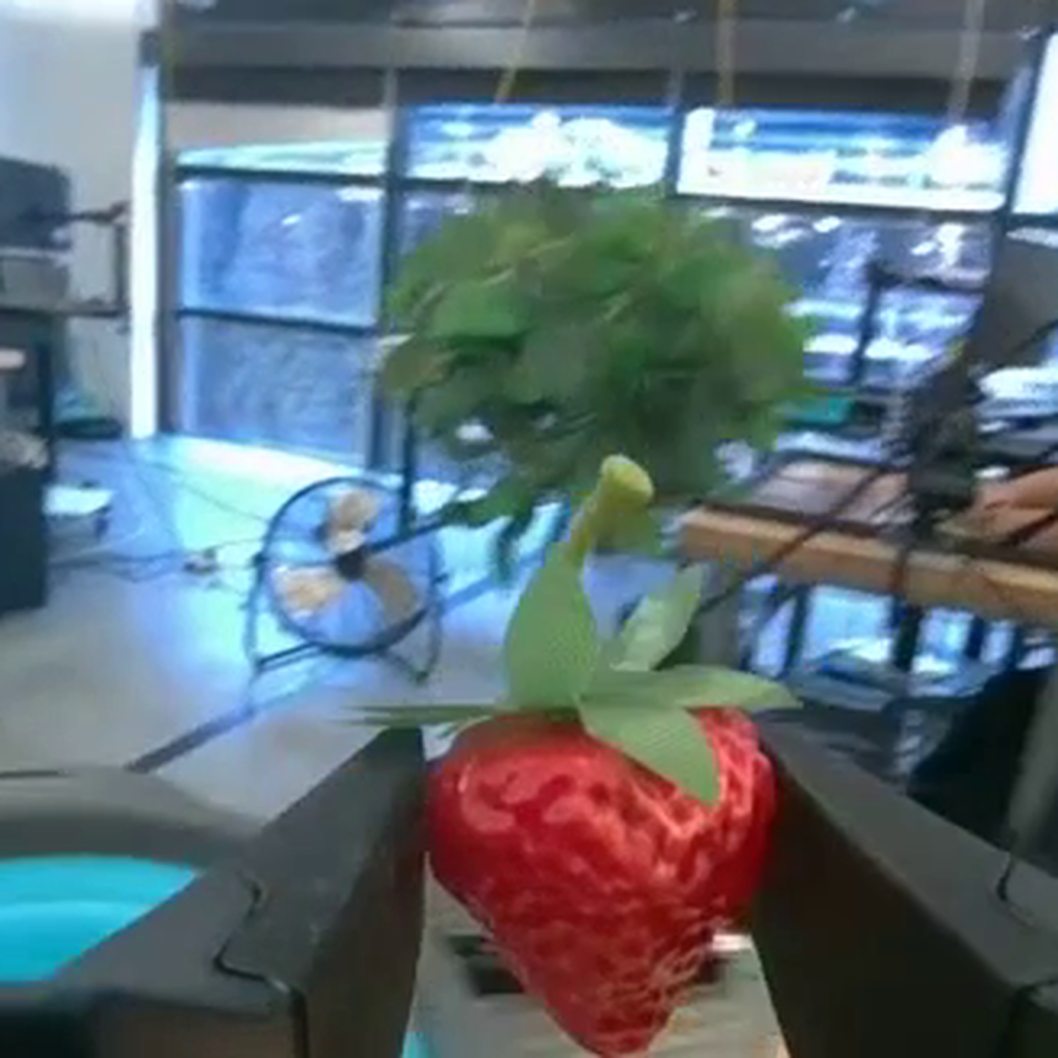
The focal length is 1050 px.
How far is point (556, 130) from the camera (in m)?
4.221
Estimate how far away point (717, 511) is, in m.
1.933
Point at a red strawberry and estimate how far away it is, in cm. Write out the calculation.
Position in the image: (598, 866)
Opposite edges: (455, 893), (754, 879)
Apparent span = √((754 - 455)² + (893 - 879)²) = 299 px
Actual span ≈ 2.6 cm
Distance from the camera = focal length × actual span / apparent span = 1050 × 2.6 / 299 = 9.1 cm
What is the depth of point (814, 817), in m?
0.084
